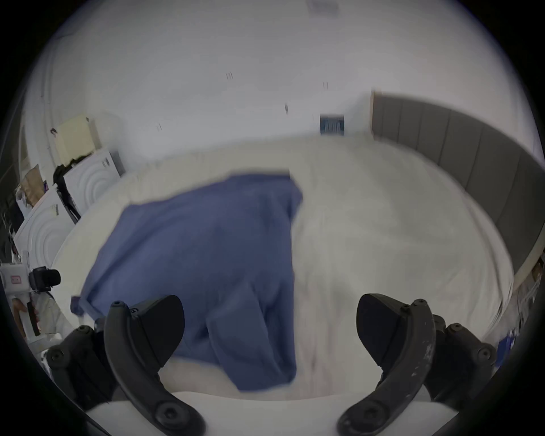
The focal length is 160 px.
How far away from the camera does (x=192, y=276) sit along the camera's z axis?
0.852 ft

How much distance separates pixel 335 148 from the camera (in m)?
0.658

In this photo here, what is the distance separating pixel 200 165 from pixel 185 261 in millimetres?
572

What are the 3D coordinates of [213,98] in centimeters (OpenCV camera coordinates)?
(-39.9, -79.9, 83.6)

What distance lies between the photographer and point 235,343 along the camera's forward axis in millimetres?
170

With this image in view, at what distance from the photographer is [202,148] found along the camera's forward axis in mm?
1057

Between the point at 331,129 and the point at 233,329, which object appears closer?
the point at 233,329

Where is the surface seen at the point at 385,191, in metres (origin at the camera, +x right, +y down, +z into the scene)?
(0.310, -0.074, 0.368)

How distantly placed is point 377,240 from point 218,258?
30.9cm

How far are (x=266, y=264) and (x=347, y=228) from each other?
17.5cm

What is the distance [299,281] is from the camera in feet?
0.783

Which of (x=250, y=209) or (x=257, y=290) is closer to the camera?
(x=257, y=290)

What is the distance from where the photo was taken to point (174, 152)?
106.2cm

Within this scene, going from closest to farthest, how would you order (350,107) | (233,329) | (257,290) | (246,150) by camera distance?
(233,329)
(257,290)
(246,150)
(350,107)

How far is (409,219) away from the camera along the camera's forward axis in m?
0.286

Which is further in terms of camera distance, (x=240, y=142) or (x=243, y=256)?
(x=240, y=142)

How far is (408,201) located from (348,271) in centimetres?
28.5

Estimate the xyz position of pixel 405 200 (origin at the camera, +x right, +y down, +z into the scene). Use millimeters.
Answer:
(350, -48, 331)

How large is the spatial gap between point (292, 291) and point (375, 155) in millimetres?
647

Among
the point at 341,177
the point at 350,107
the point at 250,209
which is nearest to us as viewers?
the point at 250,209

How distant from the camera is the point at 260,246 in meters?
0.293

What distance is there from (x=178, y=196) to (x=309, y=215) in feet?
1.349

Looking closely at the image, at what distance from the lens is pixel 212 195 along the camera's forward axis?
437mm
